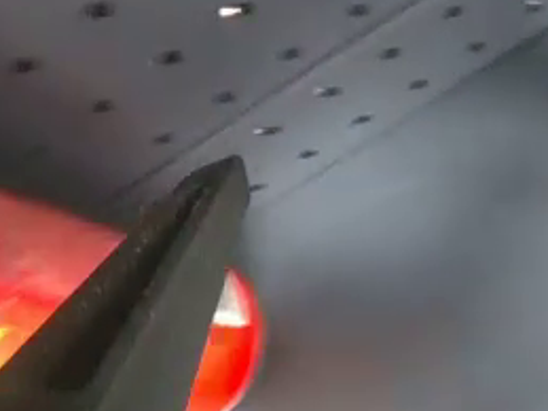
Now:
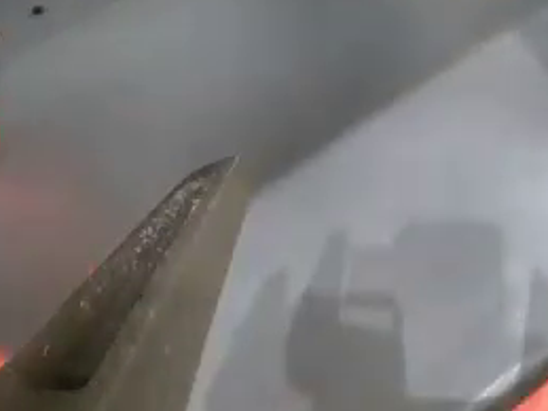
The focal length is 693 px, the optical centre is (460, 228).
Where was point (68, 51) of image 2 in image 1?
[345, 208]
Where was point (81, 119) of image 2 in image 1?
[362, 325]
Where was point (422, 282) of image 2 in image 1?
out of view
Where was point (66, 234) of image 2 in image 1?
out of view
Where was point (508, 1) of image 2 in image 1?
out of view
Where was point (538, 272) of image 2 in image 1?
out of view
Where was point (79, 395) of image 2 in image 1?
on the gripper
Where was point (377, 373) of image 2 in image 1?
out of view
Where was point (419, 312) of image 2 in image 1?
out of view
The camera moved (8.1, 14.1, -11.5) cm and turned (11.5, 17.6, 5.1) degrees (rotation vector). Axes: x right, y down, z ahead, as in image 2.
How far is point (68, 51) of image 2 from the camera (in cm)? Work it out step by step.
Match in image 1: (345, 208)
Lens distortion: small
Corrected for the turn = (345, 208) rotated by (-11.5, -17.6, -5.1) degrees = (107, 377)
Shift in y = 377 - 51 = 326 px
Pixels from centre = 377 - 228 = 149 px
Depth = (focal length × move down - pixels from centre × move ahead) / shift = (693 × 14.1 - 149 × (-11.5)) / 326 = (9771.3 - (-1713.5)) / 326 = 11484.8 / 326 = 35.2 cm
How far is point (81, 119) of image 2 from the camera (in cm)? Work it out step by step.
Match in image 1: (362, 325)
Lens distortion: small
Corrected for the turn = (362, 325) rotated by (-11.5, -17.6, -5.1) degrees = (132, 512)
Shift in y = 512 - 119 = 393 px
Pixels from centre = 512 - 228 = 284 px
Depth = (focal length × move down - pixels from centre × move ahead) / shift = (693 × 14.1 - 284 × (-11.5)) / 393 = (9771.3 - (-3266)) / 393 = 13037.3 / 393 = 33.2 cm
